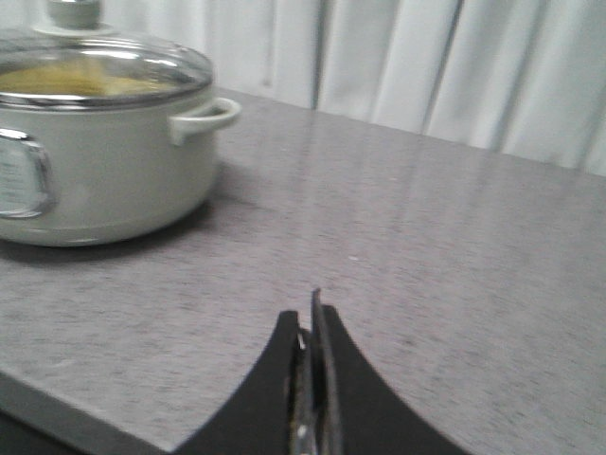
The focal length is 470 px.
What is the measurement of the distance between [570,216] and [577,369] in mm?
276

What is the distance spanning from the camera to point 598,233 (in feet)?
1.795

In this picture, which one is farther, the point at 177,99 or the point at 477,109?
the point at 477,109

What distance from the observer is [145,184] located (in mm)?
390

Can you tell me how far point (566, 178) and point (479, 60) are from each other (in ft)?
0.706

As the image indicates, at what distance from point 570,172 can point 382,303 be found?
47.1 cm

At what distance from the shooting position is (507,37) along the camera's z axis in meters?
0.678

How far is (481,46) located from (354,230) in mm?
395

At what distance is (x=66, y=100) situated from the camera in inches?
13.12

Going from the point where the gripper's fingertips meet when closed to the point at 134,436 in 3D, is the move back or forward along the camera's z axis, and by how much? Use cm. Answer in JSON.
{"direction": "forward", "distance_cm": 15.7}

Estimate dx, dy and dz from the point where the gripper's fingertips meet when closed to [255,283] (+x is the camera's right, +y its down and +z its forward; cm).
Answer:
(-4.2, 2.6, 28.3)

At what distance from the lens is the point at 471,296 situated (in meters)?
0.418

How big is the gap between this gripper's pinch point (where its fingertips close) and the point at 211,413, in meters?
0.204

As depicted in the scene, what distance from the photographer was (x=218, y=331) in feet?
1.145

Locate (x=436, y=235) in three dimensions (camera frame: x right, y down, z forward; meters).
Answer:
(0.146, 0.020, 0.502)

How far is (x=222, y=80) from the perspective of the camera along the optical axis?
2.883 ft

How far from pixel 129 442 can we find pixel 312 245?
0.785 ft

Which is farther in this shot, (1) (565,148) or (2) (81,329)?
(1) (565,148)

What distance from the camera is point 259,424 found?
6.9 centimetres

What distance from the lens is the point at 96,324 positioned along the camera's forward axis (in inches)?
13.44

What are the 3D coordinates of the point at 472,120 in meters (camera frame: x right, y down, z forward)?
(0.275, -0.152, 0.747)

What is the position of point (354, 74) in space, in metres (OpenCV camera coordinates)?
(0.091, -0.238, 0.785)

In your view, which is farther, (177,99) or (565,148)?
(565,148)

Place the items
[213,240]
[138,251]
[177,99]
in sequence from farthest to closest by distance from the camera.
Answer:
[213,240] → [138,251] → [177,99]

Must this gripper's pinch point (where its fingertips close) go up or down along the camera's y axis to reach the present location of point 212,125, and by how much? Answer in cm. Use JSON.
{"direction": "up", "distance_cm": 10.7}

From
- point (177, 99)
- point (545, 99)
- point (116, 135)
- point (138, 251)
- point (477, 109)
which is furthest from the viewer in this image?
point (477, 109)

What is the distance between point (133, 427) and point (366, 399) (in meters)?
0.249
